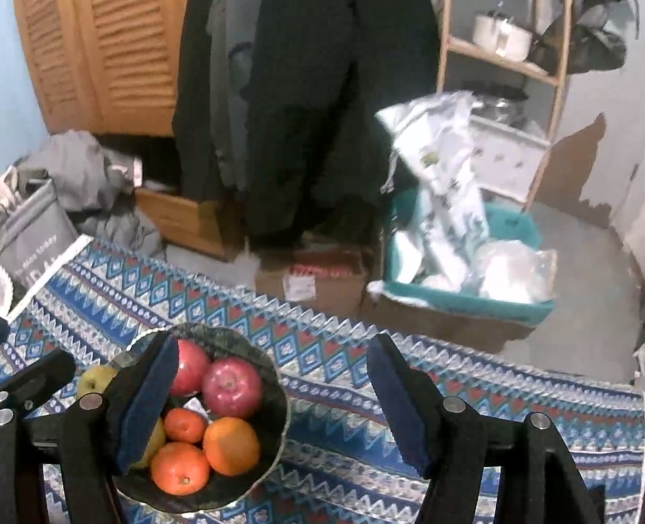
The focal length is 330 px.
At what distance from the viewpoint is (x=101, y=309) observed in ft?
1.406

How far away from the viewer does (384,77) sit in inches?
19.26

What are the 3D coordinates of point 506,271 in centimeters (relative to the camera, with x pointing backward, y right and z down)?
(-54.4, 34.9, 1.8)

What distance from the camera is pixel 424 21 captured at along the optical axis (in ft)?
1.797

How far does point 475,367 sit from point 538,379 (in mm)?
108

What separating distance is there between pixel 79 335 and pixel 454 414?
52.5 cm

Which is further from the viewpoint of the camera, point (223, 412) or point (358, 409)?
point (358, 409)

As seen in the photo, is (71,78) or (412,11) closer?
(412,11)

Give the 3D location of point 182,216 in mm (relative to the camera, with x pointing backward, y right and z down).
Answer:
(-888, -408, -135)

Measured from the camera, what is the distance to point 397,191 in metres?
0.650

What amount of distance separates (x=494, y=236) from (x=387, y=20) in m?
0.510

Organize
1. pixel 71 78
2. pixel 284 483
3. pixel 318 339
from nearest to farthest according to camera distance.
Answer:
pixel 284 483
pixel 318 339
pixel 71 78

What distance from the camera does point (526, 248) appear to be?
507 millimetres

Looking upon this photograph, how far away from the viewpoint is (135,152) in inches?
35.36

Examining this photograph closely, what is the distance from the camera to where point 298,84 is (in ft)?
1.486

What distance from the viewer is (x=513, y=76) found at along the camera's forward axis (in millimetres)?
720

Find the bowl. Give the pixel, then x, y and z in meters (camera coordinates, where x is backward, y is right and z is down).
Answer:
[272,421], at (-0.320, -0.049, 0.174)

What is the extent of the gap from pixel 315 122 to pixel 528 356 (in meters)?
0.886
